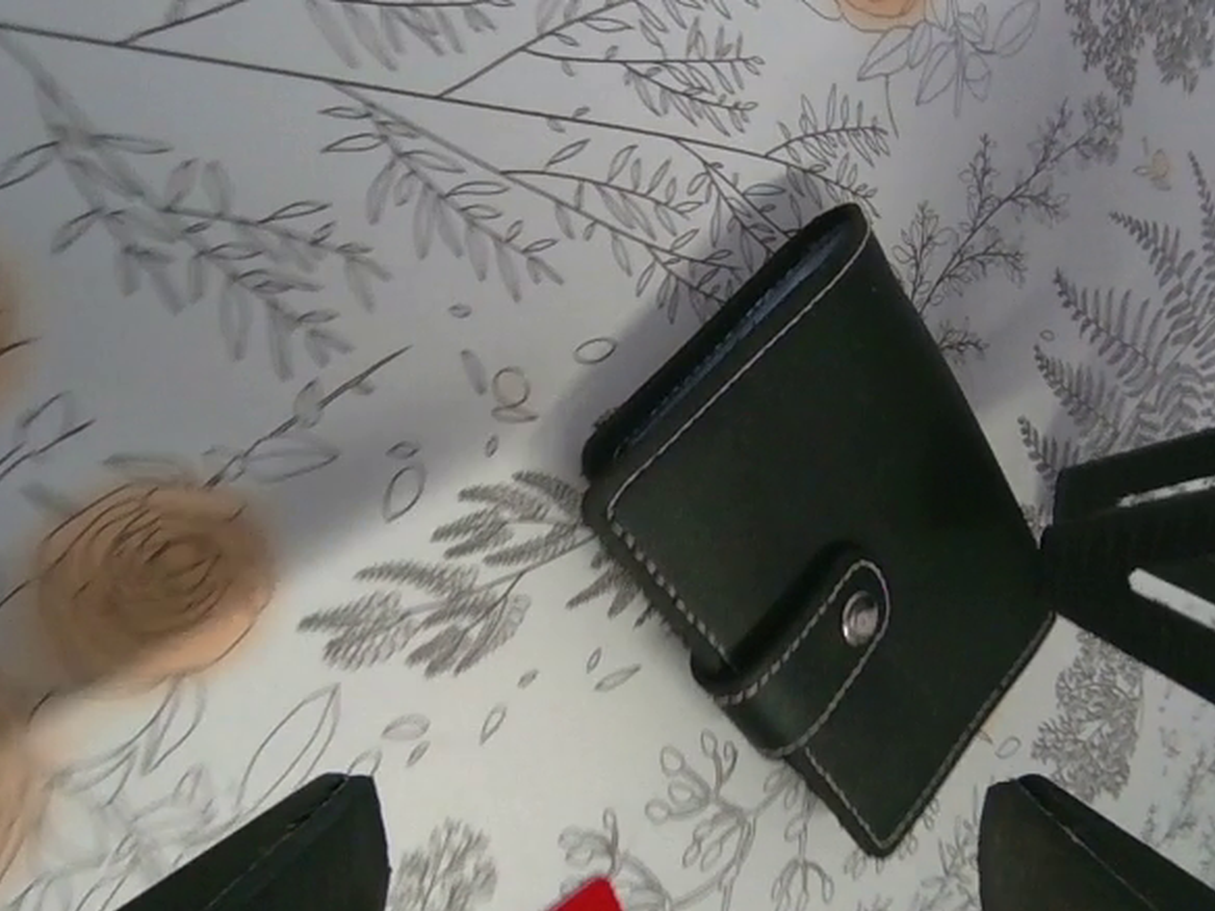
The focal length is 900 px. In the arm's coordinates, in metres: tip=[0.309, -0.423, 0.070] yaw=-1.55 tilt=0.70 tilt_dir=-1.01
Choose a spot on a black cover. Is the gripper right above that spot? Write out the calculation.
Black cover: pixel (797, 489)
Where the gripper would land: (469, 687)
Offset right in the picture ≈ 0.054 m
Offset up in the picture ≈ 0.029 m
Picture right, in the arm's axes = (cos(yaw), sin(yaw)) = (cos(-1.55), sin(-1.55)) = (0.021, -1.000)
Picture up, in the arm's axes = (-sin(yaw), cos(yaw)) = (1.000, 0.021)
Move = offset right × picture right + offset up × picture up = 0.054 × (0.021, -1.000) + 0.029 × (1.000, 0.021) = (0.030, -0.053) m
Goal = tip + move = (0.309, -0.423) + (0.030, -0.053) = (0.339, -0.476) m
Length of the move = √(0.030² + (-0.053)²) = 0.061 m
Lined up (within 0.02 m)? 0.061 ≥ 0.02, so no
